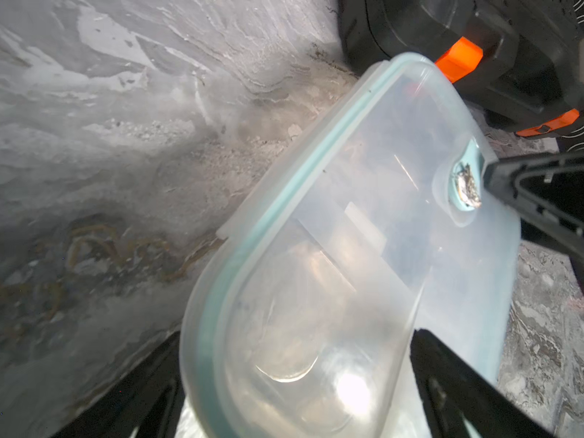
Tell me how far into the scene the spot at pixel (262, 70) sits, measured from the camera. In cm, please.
Somewhere near 15.8cm.
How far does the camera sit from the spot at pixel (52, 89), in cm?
Roughly 11.0cm from the viewpoint.
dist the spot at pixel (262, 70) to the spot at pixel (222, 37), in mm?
Straight line: 29mm.
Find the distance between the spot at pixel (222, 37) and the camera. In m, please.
Roughly 0.148m.
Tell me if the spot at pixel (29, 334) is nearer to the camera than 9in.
Yes
